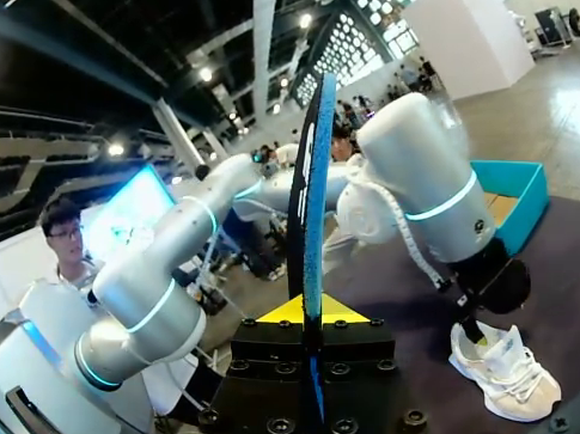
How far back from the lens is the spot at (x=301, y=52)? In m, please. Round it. 6.6
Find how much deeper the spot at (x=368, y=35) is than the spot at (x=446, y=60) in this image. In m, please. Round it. 1.6
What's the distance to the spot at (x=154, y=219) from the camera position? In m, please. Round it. 1.9
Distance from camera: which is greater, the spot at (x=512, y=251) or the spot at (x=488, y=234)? spot at (x=512, y=251)
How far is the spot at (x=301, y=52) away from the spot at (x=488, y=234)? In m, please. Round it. 8.2
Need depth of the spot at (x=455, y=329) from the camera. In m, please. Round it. 0.4
